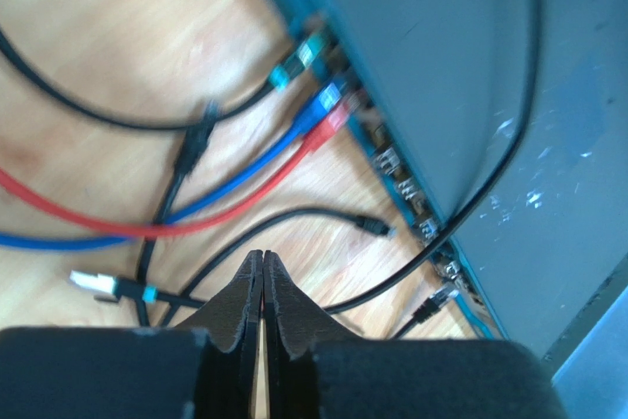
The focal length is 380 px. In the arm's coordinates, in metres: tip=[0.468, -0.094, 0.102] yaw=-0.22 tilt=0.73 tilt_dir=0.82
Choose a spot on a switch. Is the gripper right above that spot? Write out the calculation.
Switch: pixel (457, 96)
Where the gripper would land: (205, 213)
Error right in the picture ≈ 0.148 m
Error up in the picture ≈ 0.068 m
Picture right, in the arm's axes = (cos(yaw), sin(yaw)) = (cos(-0.22), sin(-0.22)) = (0.976, -0.218)
Picture up, in the arm's axes = (-sin(yaw), cos(yaw)) = (0.218, 0.976)
Move = error right · picture right + error up · picture up = 0.148 · (0.976, -0.218) + 0.068 · (0.218, 0.976) = (0.159, 0.034) m
Goal = tip + move = (0.468, -0.094) + (0.159, 0.034) = (0.627, -0.060) m
Distance to move = √(0.159² + 0.034²) = 0.163 m
Lined up (within 0.02 m)? 0.163 ≥ 0.02, so no
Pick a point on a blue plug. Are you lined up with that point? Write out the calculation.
Blue plug: pixel (330, 92)
Where the gripper would land: (205, 213)
Error right in the picture ≈ 0.068 m
Error up in the picture ≈ 0.068 m
Picture right, in the arm's axes = (cos(yaw), sin(yaw)) = (cos(-0.22), sin(-0.22)) = (0.976, -0.218)
Picture up, in the arm's axes = (-sin(yaw), cos(yaw)) = (0.218, 0.976)
Move = error right · picture right + error up · picture up = 0.068 · (0.976, -0.218) + 0.068 · (0.218, 0.976) = (0.081, 0.052) m
Goal = tip + move = (0.468, -0.094) + (0.081, 0.052) = (0.549, -0.042) m
Distance to move = √(0.081² + 0.052²) = 0.096 m
Lined up (within 0.02 m)? 0.096 ≥ 0.02, so no
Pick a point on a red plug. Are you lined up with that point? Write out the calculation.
Red plug: pixel (334, 118)
Where the gripper would land: (205, 213)
Error right in the picture ≈ 0.074 m
Error up in the picture ≈ 0.054 m
Picture right, in the arm's axes = (cos(yaw), sin(yaw)) = (cos(-0.22), sin(-0.22)) = (0.976, -0.218)
Picture up, in the arm's axes = (-sin(yaw), cos(yaw)) = (0.218, 0.976)
Move = error right · picture right + error up · picture up = 0.074 · (0.976, -0.218) + 0.054 · (0.218, 0.976) = (0.084, 0.037) m
Goal = tip + move = (0.468, -0.094) + (0.084, 0.037) = (0.552, -0.057) m
Distance to move = √(0.084² + 0.037²) = 0.092 m
Lined up (within 0.02 m)? 0.092 ≥ 0.02, so no
